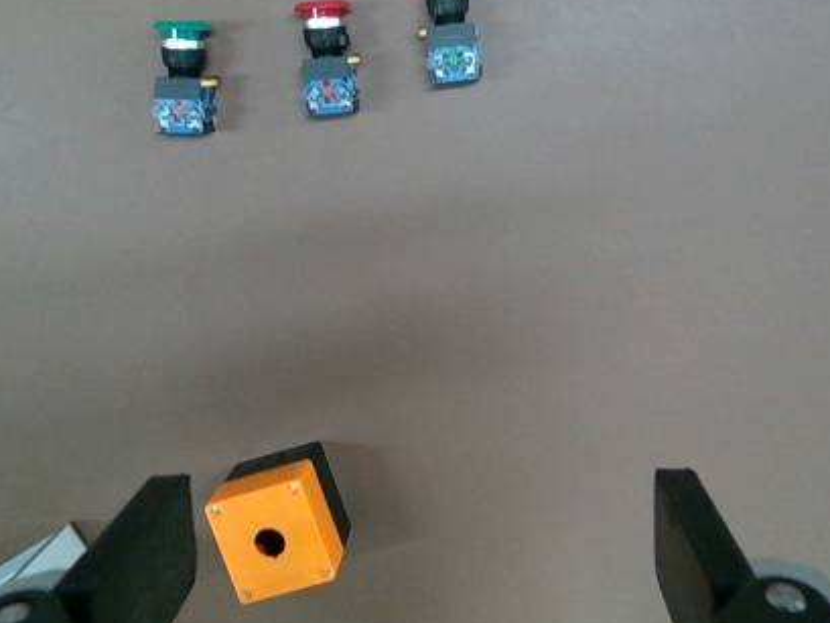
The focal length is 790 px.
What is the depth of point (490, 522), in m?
0.603
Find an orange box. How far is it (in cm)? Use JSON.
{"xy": [283, 524], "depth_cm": 54.0}
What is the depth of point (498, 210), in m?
0.570
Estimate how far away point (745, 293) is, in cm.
57.2
